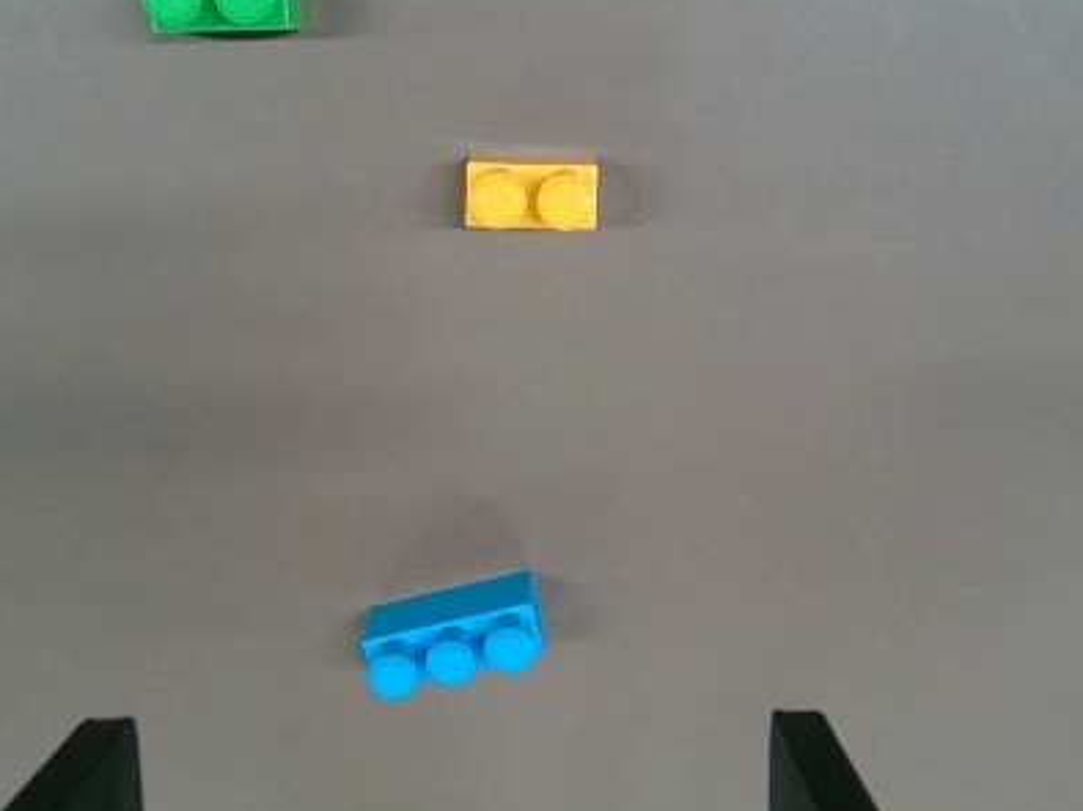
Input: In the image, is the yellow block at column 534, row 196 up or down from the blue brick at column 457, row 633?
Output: up
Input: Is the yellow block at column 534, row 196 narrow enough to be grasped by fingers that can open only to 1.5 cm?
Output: No.
